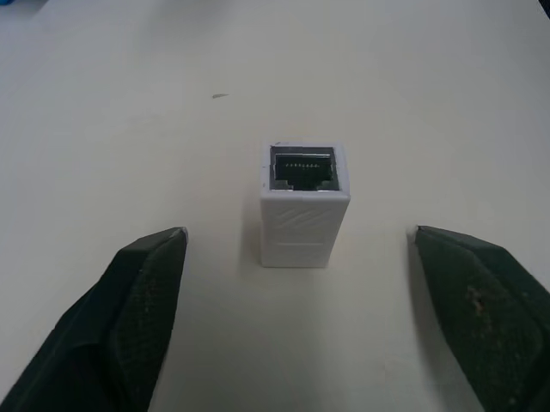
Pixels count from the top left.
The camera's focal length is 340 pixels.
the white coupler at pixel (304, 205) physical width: 0.8 inches
